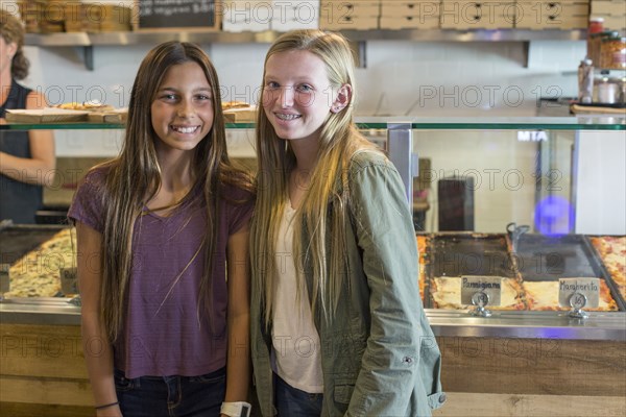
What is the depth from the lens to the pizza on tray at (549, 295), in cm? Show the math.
Edge pixels: (525, 295), (611, 295)
True size across the line of sight ≈ 22.9 cm
Size in pixels = 611 - 525 = 86 px
Focal length ≈ 790 px
Depth = focal length · true size / size in pixels = 790 · 22.9 / 86 = 210.4 cm
